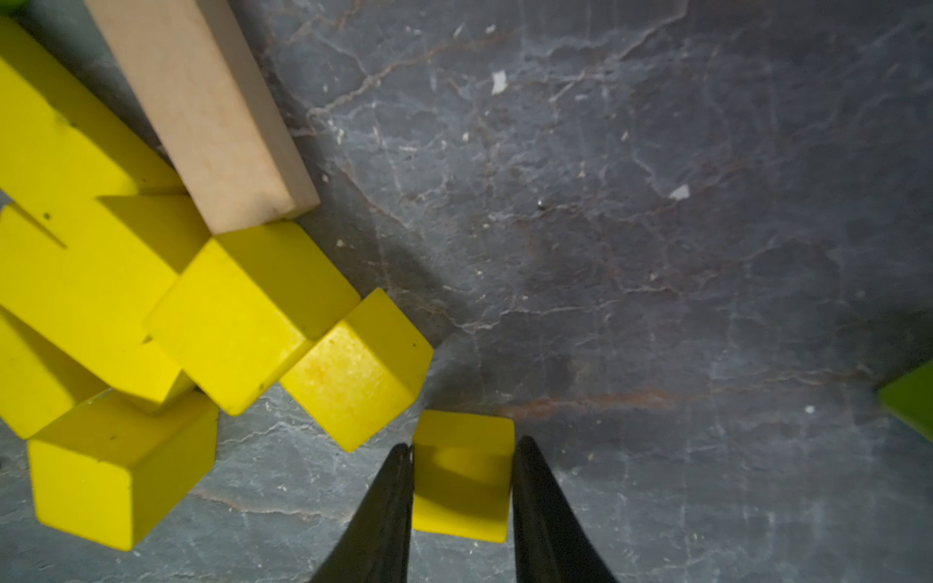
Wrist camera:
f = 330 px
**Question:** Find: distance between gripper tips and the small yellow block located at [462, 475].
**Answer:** around 0.3 centimeters

